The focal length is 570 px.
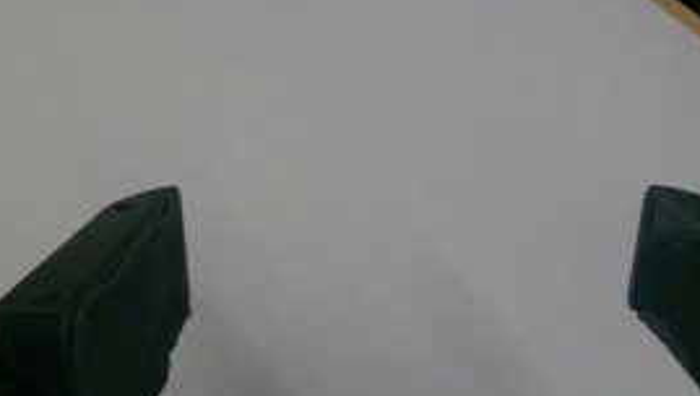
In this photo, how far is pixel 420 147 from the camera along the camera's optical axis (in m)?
0.216

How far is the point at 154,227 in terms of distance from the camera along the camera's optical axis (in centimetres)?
8.3

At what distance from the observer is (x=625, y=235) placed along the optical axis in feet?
0.723

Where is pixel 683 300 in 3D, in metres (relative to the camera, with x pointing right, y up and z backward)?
(0.050, -0.015, -0.084)

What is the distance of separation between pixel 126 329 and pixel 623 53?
0.323 metres

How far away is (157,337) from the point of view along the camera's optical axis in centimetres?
8.3

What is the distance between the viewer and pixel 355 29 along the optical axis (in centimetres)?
25.3

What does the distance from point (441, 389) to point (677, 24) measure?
1.098ft

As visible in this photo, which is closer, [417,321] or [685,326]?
[685,326]

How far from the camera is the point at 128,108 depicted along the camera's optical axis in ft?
0.607

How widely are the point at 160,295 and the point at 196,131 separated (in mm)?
112

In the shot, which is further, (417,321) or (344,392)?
(417,321)

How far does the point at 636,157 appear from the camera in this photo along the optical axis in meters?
0.257

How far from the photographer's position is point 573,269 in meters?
0.200

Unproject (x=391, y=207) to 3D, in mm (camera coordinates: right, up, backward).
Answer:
(14, -3, -193)

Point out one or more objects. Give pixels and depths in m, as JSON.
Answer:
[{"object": "bare white table", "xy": [199, 22], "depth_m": 0.223}]

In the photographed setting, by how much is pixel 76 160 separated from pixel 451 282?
12.0cm

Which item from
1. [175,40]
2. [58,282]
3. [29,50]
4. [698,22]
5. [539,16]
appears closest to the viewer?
[58,282]
